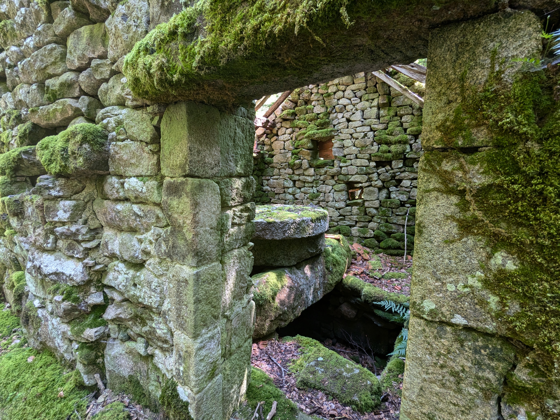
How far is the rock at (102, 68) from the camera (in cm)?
183.5
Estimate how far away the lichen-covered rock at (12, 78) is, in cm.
256.4
